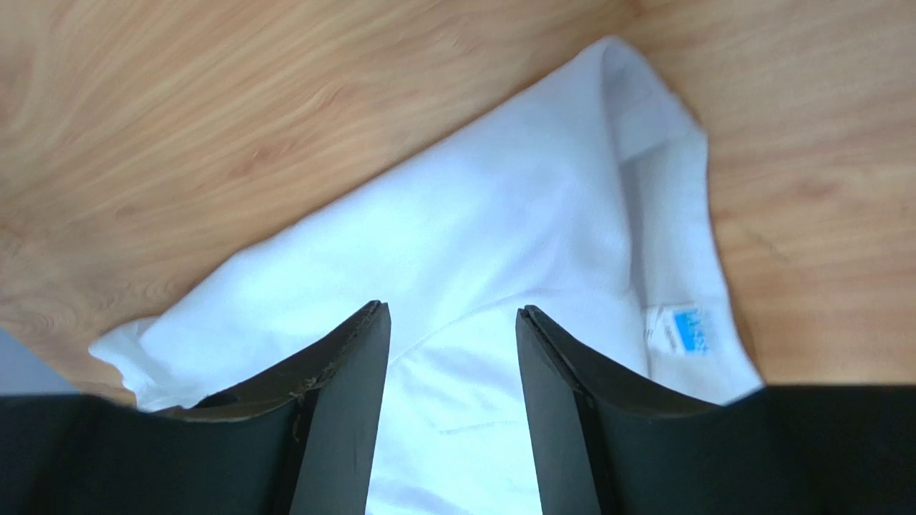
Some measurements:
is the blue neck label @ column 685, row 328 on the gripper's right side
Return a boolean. true
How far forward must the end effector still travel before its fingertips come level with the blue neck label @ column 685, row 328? 1.9 cm ahead.
